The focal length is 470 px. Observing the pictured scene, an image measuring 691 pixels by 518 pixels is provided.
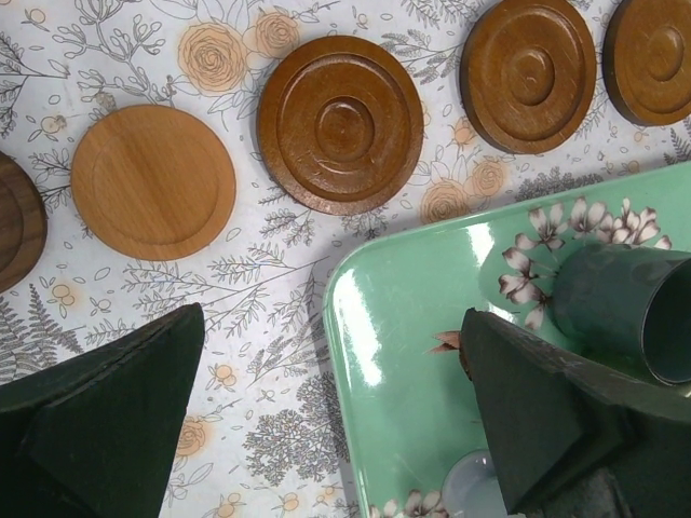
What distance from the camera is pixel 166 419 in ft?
0.39

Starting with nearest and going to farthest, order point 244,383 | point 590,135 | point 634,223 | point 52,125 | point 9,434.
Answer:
point 9,434, point 52,125, point 244,383, point 590,135, point 634,223

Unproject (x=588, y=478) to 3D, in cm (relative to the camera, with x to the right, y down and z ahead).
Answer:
(4.1, 3.7, 7.8)

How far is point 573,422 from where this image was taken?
8.3cm

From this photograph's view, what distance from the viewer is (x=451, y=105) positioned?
0.32m

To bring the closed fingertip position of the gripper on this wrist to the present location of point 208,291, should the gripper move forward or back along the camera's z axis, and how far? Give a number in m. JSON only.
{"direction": "forward", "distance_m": 0.146}

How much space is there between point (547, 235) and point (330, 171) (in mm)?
186

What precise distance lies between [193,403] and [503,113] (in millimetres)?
291

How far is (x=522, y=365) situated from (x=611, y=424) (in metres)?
0.03

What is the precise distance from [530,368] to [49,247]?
266 millimetres

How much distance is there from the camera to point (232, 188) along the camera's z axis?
0.28m

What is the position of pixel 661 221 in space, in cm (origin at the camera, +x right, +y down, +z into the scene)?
(27.3, -3.2, 40.1)

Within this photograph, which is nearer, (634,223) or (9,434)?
(9,434)

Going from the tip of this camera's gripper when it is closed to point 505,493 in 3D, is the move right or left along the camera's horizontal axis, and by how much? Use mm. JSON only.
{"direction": "right", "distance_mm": 44}

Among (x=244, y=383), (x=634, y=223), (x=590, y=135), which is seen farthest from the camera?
(x=634, y=223)

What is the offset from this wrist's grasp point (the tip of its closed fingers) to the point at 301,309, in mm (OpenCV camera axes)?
(-26, 14, 168)

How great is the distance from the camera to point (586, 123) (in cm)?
36.3

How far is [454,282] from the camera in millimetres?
346

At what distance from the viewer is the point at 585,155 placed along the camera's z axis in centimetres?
36.8

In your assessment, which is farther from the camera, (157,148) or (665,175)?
(665,175)

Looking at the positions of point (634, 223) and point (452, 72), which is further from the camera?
point (634, 223)

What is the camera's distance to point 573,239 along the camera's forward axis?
0.37 meters

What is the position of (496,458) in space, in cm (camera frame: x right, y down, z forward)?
(4.0, 5.4, 12.4)

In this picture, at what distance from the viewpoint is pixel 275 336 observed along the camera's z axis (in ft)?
1.03

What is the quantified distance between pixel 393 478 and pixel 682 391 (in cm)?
21.4

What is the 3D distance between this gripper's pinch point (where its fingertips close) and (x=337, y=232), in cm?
17.0

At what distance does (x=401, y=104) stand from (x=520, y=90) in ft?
0.32
